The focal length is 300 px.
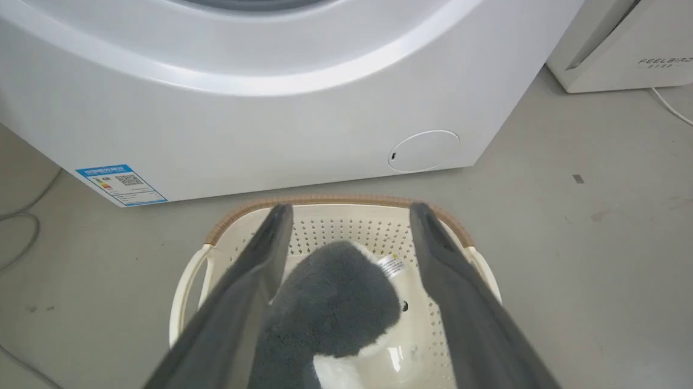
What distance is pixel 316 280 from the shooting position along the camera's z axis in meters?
0.34

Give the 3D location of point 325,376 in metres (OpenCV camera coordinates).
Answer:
(-0.021, 0.182, 0.293)

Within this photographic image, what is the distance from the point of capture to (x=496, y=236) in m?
0.49

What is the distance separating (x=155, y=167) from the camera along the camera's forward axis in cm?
40.8

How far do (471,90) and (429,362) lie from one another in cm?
35.7

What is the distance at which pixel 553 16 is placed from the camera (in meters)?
0.28

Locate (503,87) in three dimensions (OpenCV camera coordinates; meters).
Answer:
(0.197, -0.135, 0.361)

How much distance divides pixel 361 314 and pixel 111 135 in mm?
355

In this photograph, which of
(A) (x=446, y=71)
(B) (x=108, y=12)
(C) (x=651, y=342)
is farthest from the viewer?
(C) (x=651, y=342)

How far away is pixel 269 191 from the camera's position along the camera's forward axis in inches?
20.28

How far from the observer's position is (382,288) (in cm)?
34.4

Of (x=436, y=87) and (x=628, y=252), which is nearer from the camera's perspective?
(x=436, y=87)

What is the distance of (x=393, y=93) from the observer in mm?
346

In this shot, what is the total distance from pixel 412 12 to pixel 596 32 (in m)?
0.53

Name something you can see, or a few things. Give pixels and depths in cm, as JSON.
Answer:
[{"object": "plush toy", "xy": [336, 292], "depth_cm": 33.0}]

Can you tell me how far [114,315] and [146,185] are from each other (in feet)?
0.66

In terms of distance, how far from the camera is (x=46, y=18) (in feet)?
0.78

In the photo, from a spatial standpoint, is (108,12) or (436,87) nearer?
(108,12)
